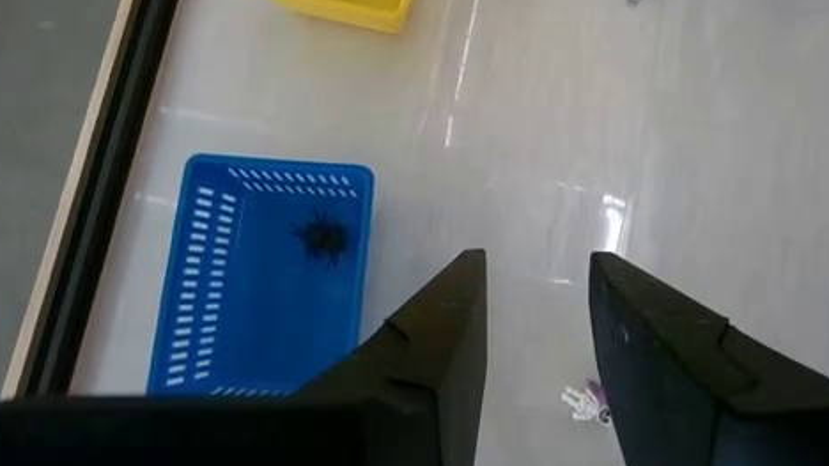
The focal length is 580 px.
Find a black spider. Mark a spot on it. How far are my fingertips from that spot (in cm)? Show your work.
Where the fingertips would meet: at (541, 276), depth ≈ 11.0 cm
Black spider: at (325, 234), depth ≈ 38.4 cm
Forward = object depth - fingertip depth = 38.4 - 11.0 = 27.4 cm
Right of the fingertips ≈ -12.0 cm
Down from the fingertips ≈ 2.0 cm
Total distance = √(forward² + right² + down²) = √(27.4² + (-12.0)² + 2.0²) = 30.0 cm
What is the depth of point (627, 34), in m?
0.416
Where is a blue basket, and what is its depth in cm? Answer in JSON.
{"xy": [261, 300], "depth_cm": 37.8}
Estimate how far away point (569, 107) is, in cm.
40.7
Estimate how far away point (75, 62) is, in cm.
129.2
